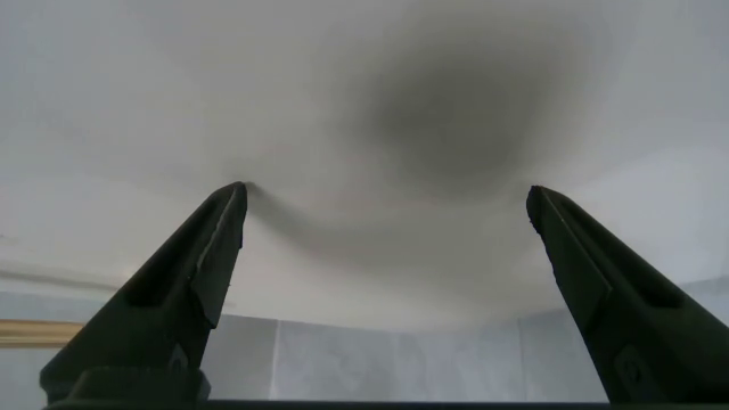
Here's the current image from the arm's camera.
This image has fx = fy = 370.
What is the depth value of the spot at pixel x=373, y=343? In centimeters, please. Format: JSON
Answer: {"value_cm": 75.7}
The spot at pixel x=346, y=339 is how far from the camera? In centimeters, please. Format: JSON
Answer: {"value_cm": 79.4}
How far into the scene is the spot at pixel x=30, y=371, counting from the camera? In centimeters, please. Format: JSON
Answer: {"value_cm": 51.3}
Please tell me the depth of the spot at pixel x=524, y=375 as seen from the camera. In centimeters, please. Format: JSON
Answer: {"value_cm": 58.8}
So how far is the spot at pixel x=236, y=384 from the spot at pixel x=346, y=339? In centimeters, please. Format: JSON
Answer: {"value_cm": 24.1}
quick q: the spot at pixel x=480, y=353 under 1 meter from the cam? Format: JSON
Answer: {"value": true}
